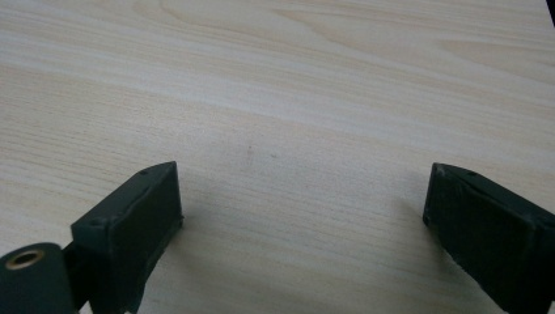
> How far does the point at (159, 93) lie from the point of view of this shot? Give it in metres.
Close to 0.13m.
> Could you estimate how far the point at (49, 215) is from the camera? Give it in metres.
That's 0.10m.
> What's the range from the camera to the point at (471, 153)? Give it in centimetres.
The camera is 12cm from the point at (471, 153).
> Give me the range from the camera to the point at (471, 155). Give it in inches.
Roughly 5in.
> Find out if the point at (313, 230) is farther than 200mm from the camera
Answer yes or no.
No
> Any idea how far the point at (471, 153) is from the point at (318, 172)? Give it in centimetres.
roughly 6cm
